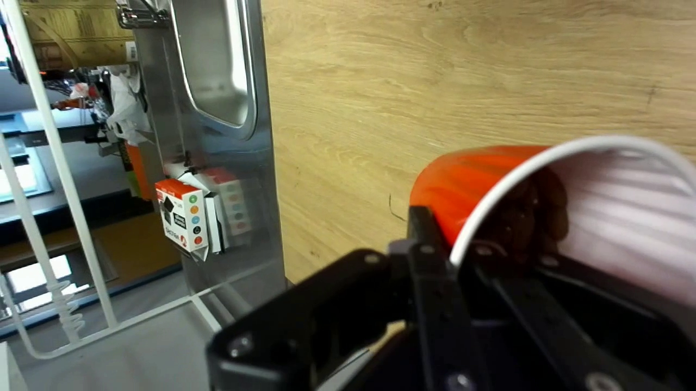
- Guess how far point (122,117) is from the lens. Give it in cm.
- Estimated at 200.7 cm.
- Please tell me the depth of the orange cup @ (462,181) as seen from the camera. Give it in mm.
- Approximately 151 mm.
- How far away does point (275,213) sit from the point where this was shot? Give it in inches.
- Somewhere near 31.8 in.
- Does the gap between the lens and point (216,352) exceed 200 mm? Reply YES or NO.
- NO
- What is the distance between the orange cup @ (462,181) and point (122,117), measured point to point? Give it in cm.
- Around 224.1 cm, point to point.
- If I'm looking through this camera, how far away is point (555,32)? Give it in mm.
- 302 mm or so.
